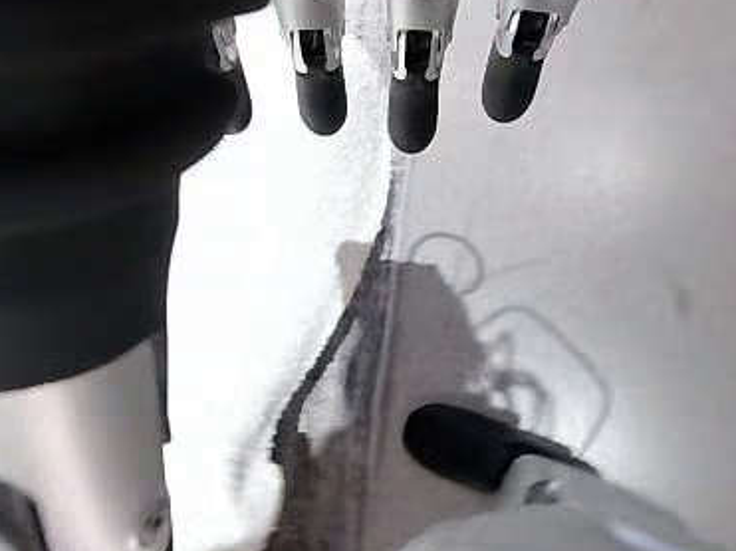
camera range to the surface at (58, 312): 63 millimeters.
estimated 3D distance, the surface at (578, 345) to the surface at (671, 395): 94 millimeters.
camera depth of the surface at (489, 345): 629 millimeters.
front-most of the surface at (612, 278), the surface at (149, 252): The surface at (149, 252).
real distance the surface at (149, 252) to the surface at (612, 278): 617 millimeters.
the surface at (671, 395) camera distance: 610 millimeters.
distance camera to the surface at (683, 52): 659 millimeters.
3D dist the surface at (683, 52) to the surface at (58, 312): 727 millimeters.
